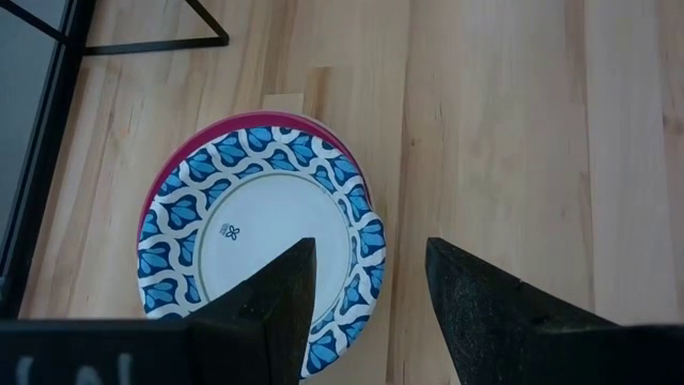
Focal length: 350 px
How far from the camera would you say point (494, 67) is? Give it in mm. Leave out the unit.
292

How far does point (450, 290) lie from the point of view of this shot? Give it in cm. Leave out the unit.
8.7

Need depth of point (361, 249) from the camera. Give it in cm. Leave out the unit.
23.7

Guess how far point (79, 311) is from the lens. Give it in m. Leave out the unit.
0.339

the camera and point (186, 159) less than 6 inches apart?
no

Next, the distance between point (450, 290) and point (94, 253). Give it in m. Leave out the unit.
0.386

